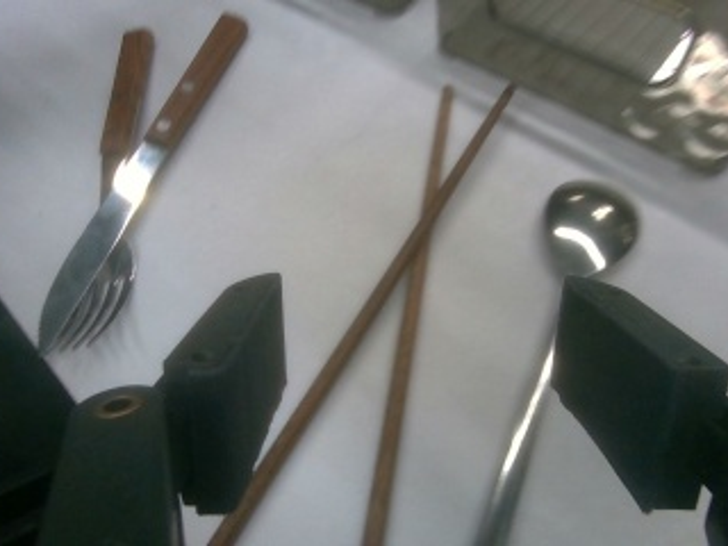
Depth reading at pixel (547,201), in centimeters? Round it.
21
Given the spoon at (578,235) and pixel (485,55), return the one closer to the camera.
spoon at (578,235)
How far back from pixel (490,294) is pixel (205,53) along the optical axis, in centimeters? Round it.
7
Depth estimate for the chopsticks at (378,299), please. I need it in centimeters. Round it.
20
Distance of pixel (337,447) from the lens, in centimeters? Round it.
17
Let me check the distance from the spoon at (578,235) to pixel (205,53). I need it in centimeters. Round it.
21
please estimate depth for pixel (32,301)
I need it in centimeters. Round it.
22
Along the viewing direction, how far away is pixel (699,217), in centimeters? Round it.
20
